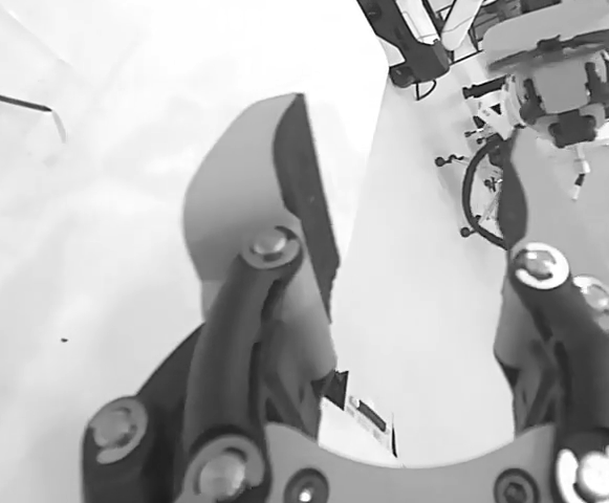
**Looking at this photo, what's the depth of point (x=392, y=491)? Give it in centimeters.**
6.4

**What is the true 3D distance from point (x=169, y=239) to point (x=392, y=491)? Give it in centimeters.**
23.7

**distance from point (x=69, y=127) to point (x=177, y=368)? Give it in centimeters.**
20.2

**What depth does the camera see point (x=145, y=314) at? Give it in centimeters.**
26.2

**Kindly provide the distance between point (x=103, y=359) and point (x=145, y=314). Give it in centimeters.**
2.9

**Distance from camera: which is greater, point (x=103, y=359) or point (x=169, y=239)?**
point (x=169, y=239)

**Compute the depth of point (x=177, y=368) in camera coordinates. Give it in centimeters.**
8.6

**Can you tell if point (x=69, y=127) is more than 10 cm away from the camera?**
yes

